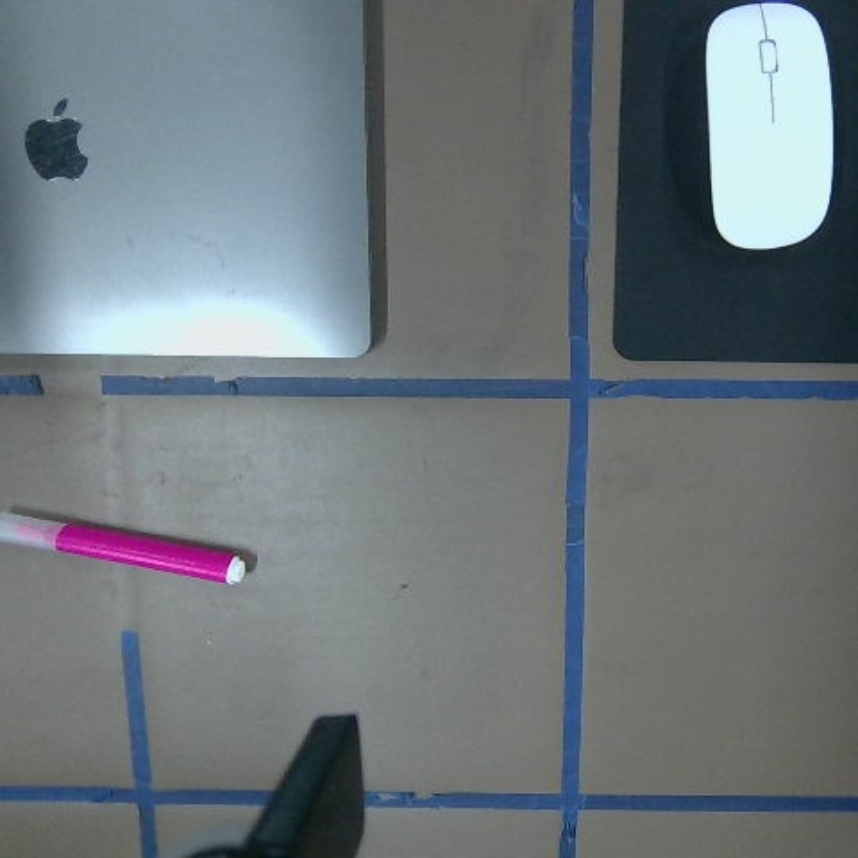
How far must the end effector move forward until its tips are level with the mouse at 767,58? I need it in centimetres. About 24.7 centimetres along the axis.
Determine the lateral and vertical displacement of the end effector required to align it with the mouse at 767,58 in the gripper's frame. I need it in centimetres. Go 8.9 centimetres to the right and 20.3 centimetres up.
